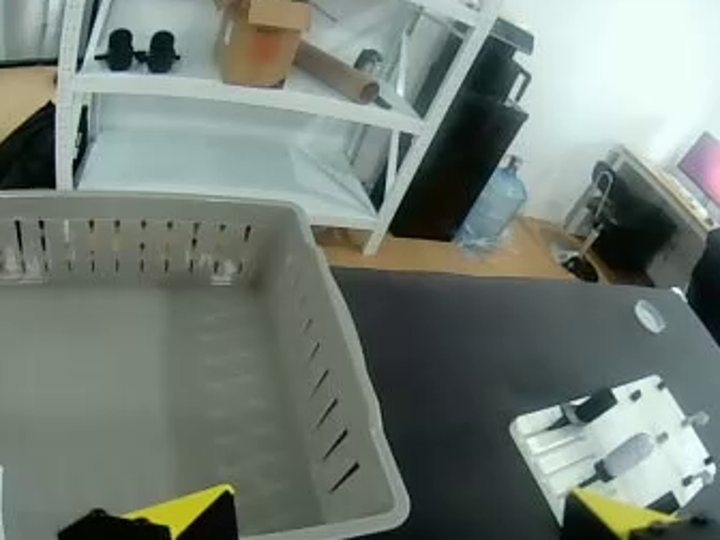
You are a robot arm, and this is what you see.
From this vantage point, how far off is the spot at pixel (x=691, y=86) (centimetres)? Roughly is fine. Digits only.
211

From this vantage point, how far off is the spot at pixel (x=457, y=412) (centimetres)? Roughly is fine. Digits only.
34

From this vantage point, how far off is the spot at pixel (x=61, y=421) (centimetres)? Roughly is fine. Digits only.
23

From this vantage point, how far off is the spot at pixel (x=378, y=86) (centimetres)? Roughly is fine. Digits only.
131

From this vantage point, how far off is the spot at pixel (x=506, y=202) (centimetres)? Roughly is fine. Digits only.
193

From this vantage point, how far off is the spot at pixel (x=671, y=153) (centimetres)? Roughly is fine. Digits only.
247

